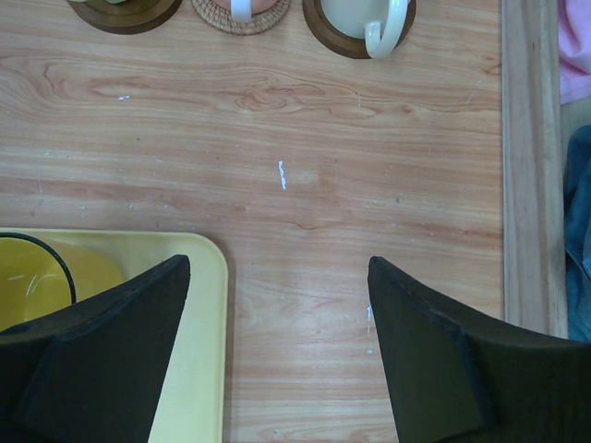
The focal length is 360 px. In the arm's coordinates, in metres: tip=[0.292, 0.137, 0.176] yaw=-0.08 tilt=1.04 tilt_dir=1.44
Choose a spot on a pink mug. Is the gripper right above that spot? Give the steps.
Pink mug: pixel (238, 14)
Going straight down, the gripper lands at: (267, 273)
Error right in the image ≈ -0.027 m
Error up in the image ≈ 0.187 m
Image right, in the arm's axes = (cos(yaw), sin(yaw)) = (cos(-0.08), sin(-0.08)) = (0.997, -0.080)
Image up, in the arm's axes = (-sin(yaw), cos(yaw)) = (0.080, 0.997)
Move = error right × image right + error up × image up = -0.027 × (0.997, -0.080) + 0.187 × (0.080, 0.997) = (-0.012, 0.189) m
Goal = tip + move = (0.292, 0.137) + (-0.012, 0.189) = (0.280, 0.326) m
Distance to move = √((-0.012)² + 0.189²) = 0.189 m
Lined up (within 0.02 m)? 0.189 ≥ 0.02, so no
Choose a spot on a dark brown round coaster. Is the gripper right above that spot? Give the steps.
Dark brown round coaster: pixel (132, 16)
Going straight down, the gripper lands at: (267, 273)
Error right in the image ≈ -0.125 m
Error up in the image ≈ 0.225 m
Image right, in the arm's axes = (cos(yaw), sin(yaw)) = (cos(-0.08), sin(-0.08)) = (0.997, -0.080)
Image up, in the arm's axes = (-sin(yaw), cos(yaw)) = (0.080, 0.997)
Move = error right × image right + error up × image up = -0.125 × (0.997, -0.080) + 0.225 × (0.080, 0.997) = (-0.107, 0.234) m
Goal = tip + move = (0.292, 0.137) + (-0.107, 0.234) = (0.185, 0.371) m
Distance to move = √((-0.107)² + 0.234²) = 0.257 m
Lined up (within 0.02 m)? 0.257 ≥ 0.02, so no
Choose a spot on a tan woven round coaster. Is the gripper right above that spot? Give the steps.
Tan woven round coaster: pixel (220, 22)
Going straight down, the gripper lands at: (267, 273)
Error right in the image ≈ -0.048 m
Error up in the image ≈ 0.229 m
Image right, in the arm's axes = (cos(yaw), sin(yaw)) = (cos(-0.08), sin(-0.08)) = (0.997, -0.080)
Image up, in the arm's axes = (-sin(yaw), cos(yaw)) = (0.080, 0.997)
Move = error right × image right + error up × image up = -0.048 × (0.997, -0.080) + 0.229 × (0.080, 0.997) = (-0.030, 0.232) m
Goal = tip + move = (0.292, 0.137) + (-0.030, 0.232) = (0.262, 0.369) m
Distance to move = √((-0.030)² + 0.232²) = 0.234 m
Lined up (within 0.02 m)? 0.234 ≥ 0.02, so no
